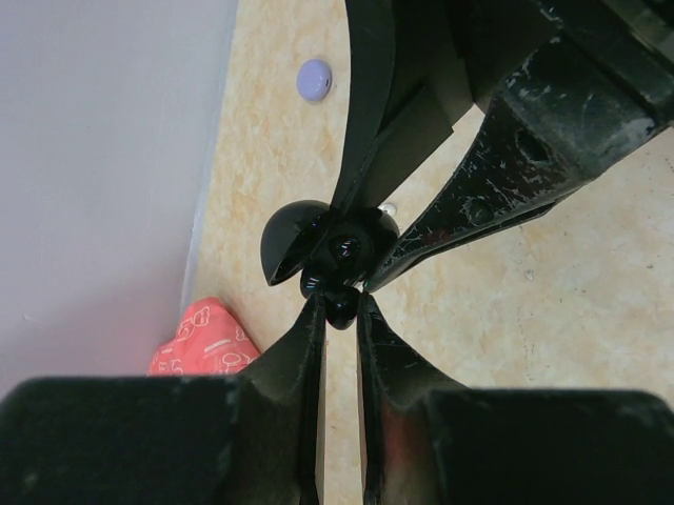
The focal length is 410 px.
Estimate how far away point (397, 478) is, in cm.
5.9
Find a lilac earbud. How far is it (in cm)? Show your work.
Position in the image: (314, 76)
Endpoints: (309, 100), (318, 60)
Span in pixels = sqrt((318 - 309)^2 + (100 - 60)^2) = 41 px
Actual span ≈ 4.8 cm
Depth = focal length * actual span / span in pixels = 410 * 4.8 / 41 = 48.0 cm
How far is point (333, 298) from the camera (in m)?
0.142
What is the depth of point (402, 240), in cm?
13.3
